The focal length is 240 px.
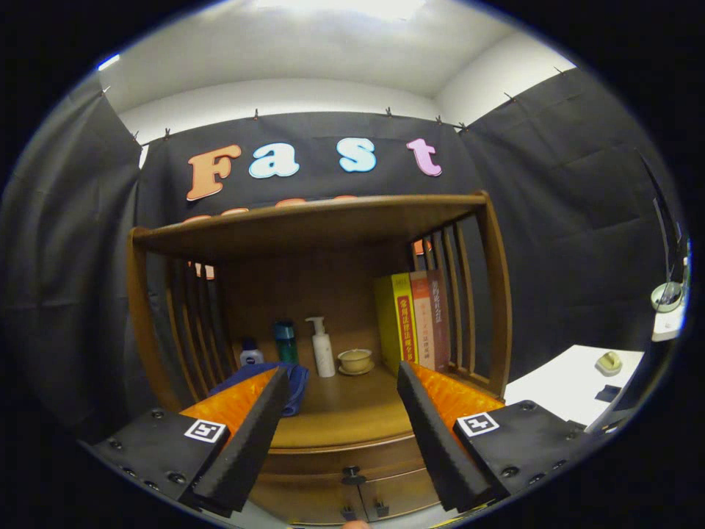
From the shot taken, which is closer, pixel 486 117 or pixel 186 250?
pixel 186 250

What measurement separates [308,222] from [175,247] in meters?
0.265

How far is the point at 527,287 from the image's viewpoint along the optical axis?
1.096 metres

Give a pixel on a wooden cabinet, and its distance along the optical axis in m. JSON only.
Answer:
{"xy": [319, 228], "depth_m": 0.417}

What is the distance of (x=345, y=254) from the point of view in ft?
2.324

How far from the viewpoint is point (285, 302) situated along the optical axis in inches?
26.02

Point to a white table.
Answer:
[569,393]

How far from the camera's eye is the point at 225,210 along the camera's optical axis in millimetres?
954

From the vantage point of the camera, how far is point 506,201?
3.979 feet

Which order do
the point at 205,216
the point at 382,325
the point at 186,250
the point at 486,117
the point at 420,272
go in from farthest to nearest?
the point at 486,117 → the point at 205,216 → the point at 382,325 → the point at 420,272 → the point at 186,250

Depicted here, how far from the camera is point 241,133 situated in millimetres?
1053

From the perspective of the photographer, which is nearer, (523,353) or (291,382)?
(291,382)

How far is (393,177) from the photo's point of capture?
1150 millimetres

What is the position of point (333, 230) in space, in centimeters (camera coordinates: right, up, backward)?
(-3.6, 7.4, -45.0)

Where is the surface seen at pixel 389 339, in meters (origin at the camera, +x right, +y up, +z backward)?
(0.097, -0.219, -0.587)

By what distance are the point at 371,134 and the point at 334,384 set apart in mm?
1400

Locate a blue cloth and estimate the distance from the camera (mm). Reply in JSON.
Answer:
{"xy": [296, 382], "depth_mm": 432}

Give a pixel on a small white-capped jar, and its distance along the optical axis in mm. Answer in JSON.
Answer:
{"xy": [250, 354], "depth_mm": 574}

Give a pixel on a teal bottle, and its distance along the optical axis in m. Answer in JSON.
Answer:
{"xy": [285, 343], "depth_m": 0.603}

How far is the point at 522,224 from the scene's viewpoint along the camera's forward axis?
1131 millimetres

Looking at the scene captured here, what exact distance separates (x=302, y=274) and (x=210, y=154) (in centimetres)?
99.0

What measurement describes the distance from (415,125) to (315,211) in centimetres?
148.3

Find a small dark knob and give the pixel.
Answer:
(352, 476)
